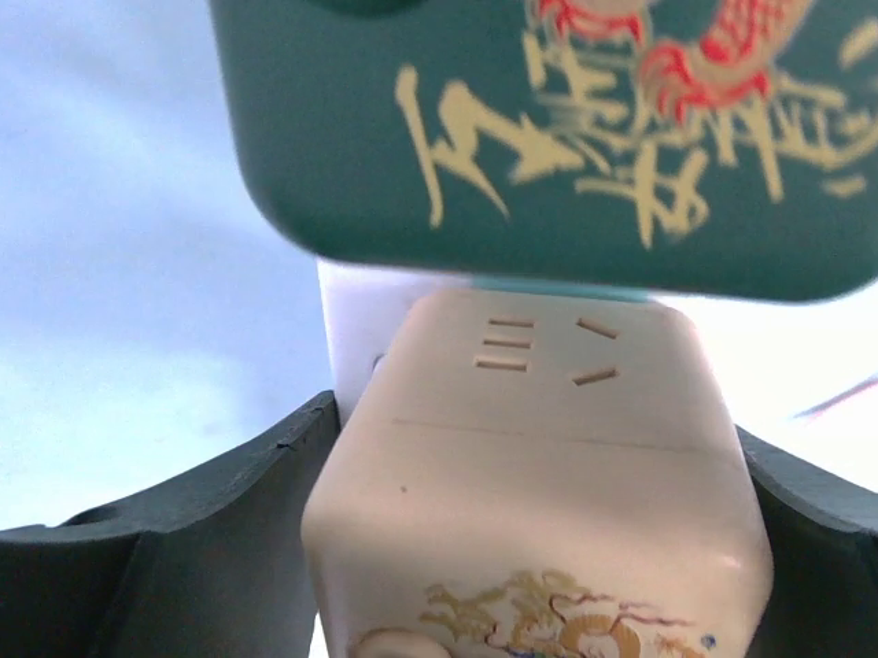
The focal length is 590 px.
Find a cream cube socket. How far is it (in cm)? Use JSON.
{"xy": [535, 521], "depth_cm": 6.9}
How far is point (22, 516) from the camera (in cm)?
17.0
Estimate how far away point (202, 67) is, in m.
0.121
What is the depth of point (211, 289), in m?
0.146
